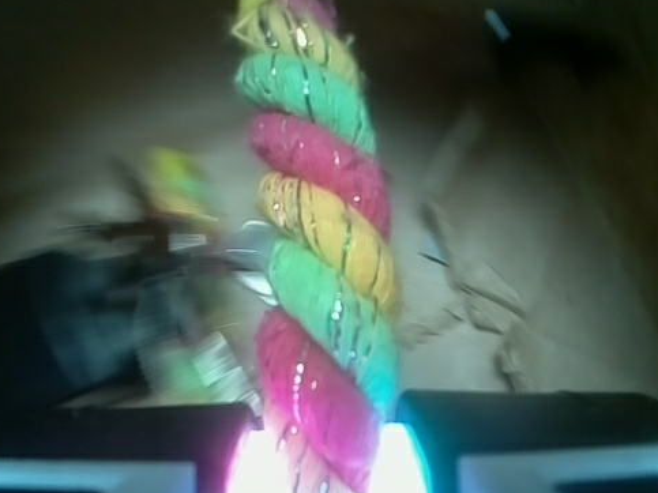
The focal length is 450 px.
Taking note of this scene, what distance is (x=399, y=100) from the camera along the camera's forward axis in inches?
5.74

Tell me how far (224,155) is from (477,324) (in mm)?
92

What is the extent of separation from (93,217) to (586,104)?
159 millimetres

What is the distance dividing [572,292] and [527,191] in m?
0.034

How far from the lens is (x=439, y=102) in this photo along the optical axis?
14.7 centimetres

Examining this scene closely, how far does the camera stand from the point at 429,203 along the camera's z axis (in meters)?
0.142

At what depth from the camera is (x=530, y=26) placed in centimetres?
15.0

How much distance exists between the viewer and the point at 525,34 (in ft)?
0.492

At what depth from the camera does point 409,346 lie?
132 millimetres

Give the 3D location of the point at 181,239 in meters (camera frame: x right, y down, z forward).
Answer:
(-0.043, -0.002, 0.130)

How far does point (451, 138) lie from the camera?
14.6 cm

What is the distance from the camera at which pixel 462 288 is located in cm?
13.7

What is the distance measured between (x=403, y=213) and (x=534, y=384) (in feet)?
0.209

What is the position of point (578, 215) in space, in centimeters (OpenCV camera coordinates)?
(7.8, -1.0, 14.2)

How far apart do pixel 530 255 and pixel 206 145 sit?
0.105 metres

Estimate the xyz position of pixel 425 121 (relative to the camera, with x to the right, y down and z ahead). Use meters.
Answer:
(0.031, -0.040, 0.146)

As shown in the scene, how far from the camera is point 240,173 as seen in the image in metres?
0.136

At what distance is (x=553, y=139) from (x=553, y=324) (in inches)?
2.34
